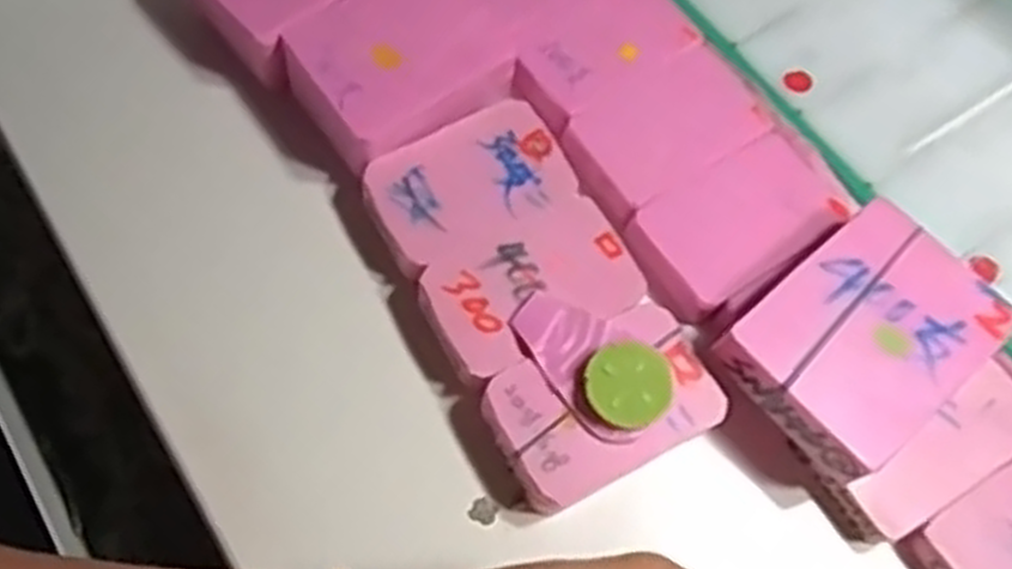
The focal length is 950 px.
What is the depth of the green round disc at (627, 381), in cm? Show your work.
Edge pixels: (578, 386), (675, 386)
Actual size ≈ 3.1 cm
Apparent size = 675 - 578 = 97 px
Distance = focal length × actual size / apparent size = 950 × 3.1 / 97 = 30.4 cm
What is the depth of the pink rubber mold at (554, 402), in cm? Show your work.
Edge pixels: (494, 437), (685, 332)
Actual size ≈ 7.2 cm
Apparent size = √((685 - 494)² + (437 - 332)²) = 218 px
Distance = focal length × actual size / apparent size = 950 × 7.2 / 218 = 31.4 cm
